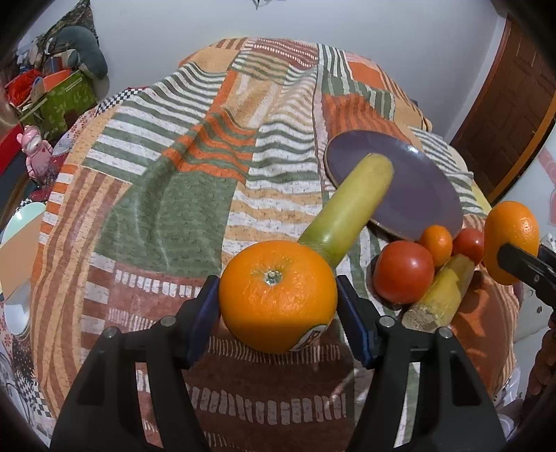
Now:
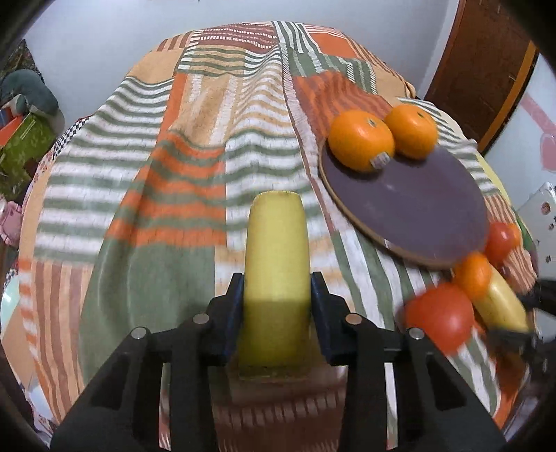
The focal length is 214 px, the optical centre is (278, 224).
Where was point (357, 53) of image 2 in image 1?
[385, 85]
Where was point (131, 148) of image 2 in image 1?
[186, 114]
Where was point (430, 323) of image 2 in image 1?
[386, 258]
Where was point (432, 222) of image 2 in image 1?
[409, 212]
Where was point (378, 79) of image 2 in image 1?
[397, 109]
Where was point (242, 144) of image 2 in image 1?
[271, 129]
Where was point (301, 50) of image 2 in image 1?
[335, 74]
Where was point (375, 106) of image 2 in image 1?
[386, 128]
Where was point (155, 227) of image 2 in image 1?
[197, 162]
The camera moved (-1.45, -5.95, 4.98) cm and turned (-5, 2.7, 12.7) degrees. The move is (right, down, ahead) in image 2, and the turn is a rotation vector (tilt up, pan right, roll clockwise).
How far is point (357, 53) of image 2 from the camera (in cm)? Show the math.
In image 1: (385, 85)
Lens distortion: too large to triangulate
Estimated depth ~ 40.3 cm
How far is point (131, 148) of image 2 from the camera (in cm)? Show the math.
In image 1: (186, 114)
Lens distortion: too large to triangulate
Estimated depth ~ 18.1 cm
